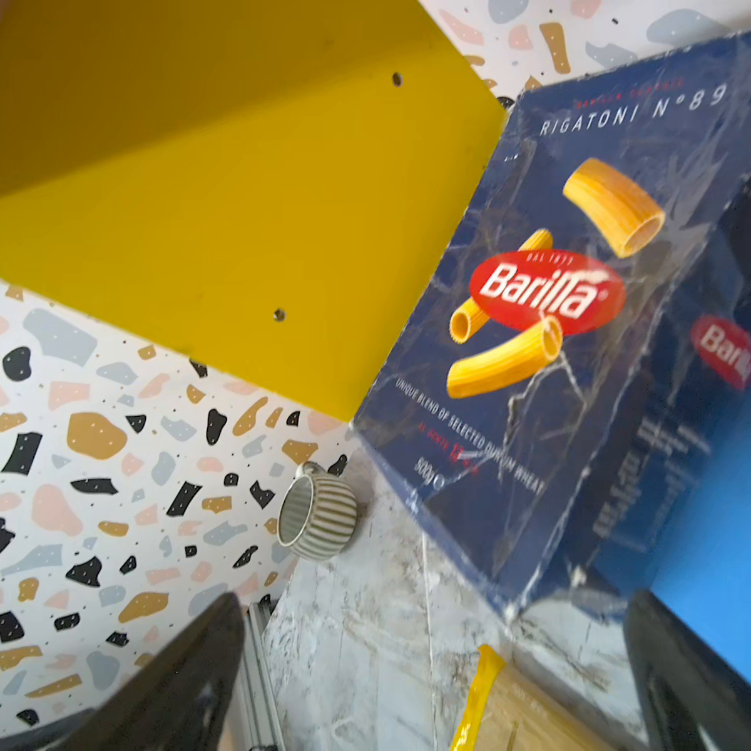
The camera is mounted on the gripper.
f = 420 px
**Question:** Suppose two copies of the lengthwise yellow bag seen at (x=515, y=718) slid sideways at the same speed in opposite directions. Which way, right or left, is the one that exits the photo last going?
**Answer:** left

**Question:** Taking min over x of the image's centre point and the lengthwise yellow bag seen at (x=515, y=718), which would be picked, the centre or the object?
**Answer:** the centre

